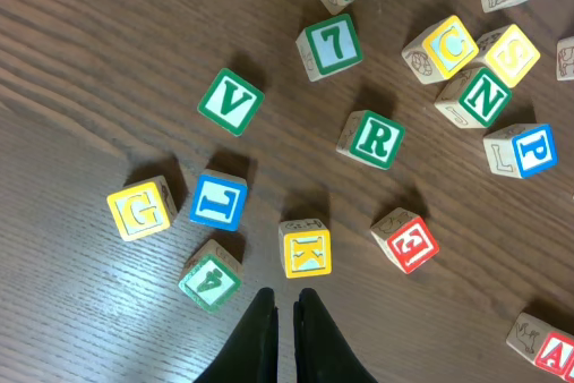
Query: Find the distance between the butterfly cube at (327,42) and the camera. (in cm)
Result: 22.1 centimetres
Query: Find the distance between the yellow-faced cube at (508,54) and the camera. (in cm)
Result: 23.8 centimetres
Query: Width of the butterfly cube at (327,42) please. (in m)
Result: 0.036 metres
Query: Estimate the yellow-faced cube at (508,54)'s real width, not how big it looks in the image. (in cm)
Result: 3.7 centimetres
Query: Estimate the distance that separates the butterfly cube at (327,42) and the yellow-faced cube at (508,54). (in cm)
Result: 12.2 centimetres
